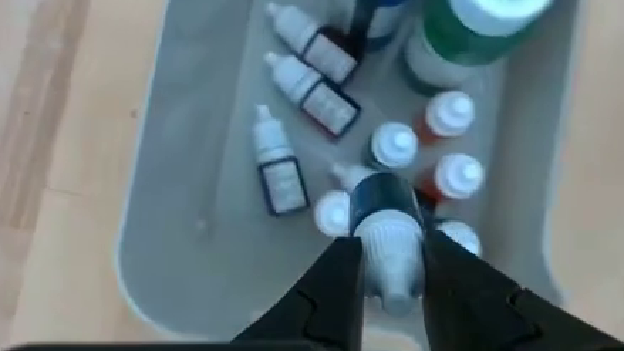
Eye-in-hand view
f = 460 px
How much is the width of the tiny bottle at pixel (317, 41)? Report lengths in millimetres. Digits only.
16
Edge to edge, how wide is the small bottle at pixel (317, 95)? Report lengths in millimetres. Digits only.
16
Where along the depth axis is the tiny bottle at pixel (317, 41), counting from the camera? Report lengths in millimetres. Digits only.
200
